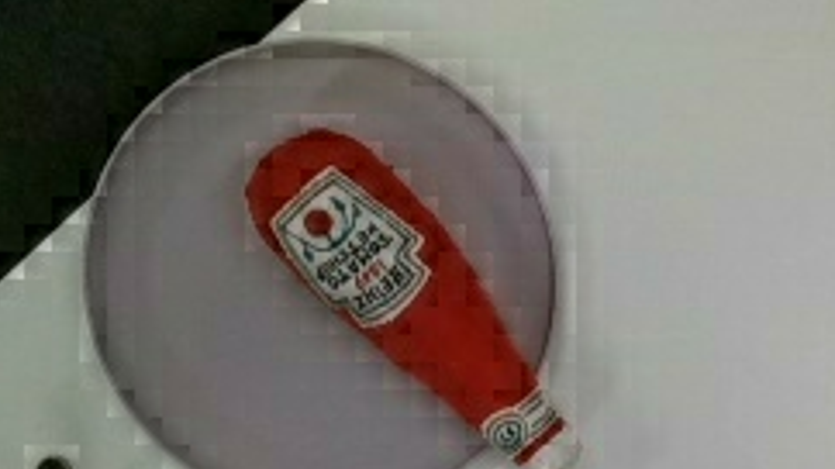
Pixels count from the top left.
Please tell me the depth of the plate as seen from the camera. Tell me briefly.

About 562 millimeters.

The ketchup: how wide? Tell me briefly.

About 61 millimeters.

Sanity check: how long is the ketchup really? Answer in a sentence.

I'd guess 217 millimeters.

